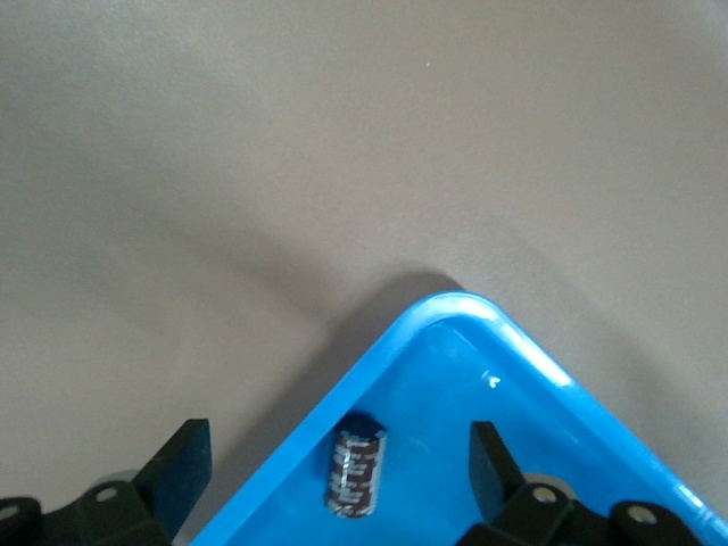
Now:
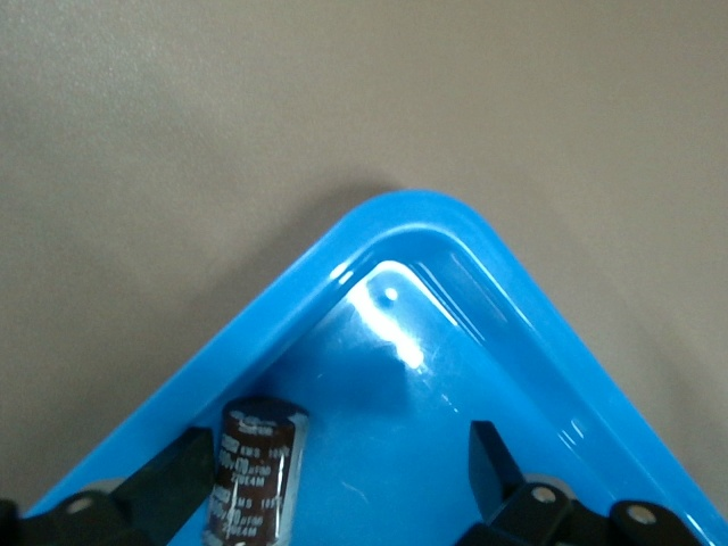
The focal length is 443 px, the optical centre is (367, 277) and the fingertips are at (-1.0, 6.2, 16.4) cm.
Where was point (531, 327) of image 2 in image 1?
[534, 370]
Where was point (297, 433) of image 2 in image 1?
[380, 443]
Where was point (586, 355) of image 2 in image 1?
[574, 385]
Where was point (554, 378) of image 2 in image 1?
[553, 399]
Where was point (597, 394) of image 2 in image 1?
[583, 409]
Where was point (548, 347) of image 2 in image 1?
[546, 383]
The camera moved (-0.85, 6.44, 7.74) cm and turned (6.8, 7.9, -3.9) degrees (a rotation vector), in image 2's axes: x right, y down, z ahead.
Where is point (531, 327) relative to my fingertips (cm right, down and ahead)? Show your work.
Same point in image 1: (534, 370)
Lens distortion: small
With the camera's turn undone = (534, 370) rotated by (-6.8, -7.9, 3.9) degrees = (463, 431)
Parallax in y = 431 - 327 = 104 px
Pixels from centre = 431 - 277 = 154 px
Depth = (focal length * move down - pixels from centre * move ahead) / parallax = (443 * 6.44 - 154 * 7.74) / 104 = (2852.92 - 1191.96) / 104 = 1660.96 / 104 = 16.0 cm
Right of the camera = (x - centre x) * depth / focal length = (531 - 367) * 16.0 / 443 = 5.9 cm
Down from the camera = (y - centre y) * depth / focal length = (327 - 277) * 16.0 / 443 = 1.8 cm
From the fingertips = (right, down, depth) - fingertips = (5.9, 1.8, 16.0) - (-1.0, 6.2, 16.4) = (6.9, -4.4, -0.4) cm
Between the fingers? no
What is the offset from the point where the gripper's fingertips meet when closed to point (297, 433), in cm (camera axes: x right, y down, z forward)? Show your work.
Same point in image 1: (380, 443)
Lens distortion: small
With the camera's turn undone = (380, 443) rotated by (-6.8, -7.9, 3.9) degrees = (304, 506)
Parallax in y = 506 - 433 = 73 px
Pixels from centre = 506 - 277 = 229 px
Depth = (focal length * move down - pixels from centre * move ahead) / parallax = (443 * 6.44 - 229 * 7.74) / 73 = (2852.92 - 1772.46) / 73 = 1080.46 / 73 = 14.8 cm
Right of the camera = (x - centre x) * depth / focal length = (297 - 367) * 14.8 / 443 = -2.3 cm
Down from the camera = (y - centre y) * depth / focal length = (433 - 277) * 14.8 / 443 = 5.2 cm
From the fingertips = (right, down, depth) - fingertips = (-2.3, 5.2, 14.8) - (-1.0, 6.2, 16.4) = (-1.3, -1.0, -1.6) cm
Between the fingers? maybe
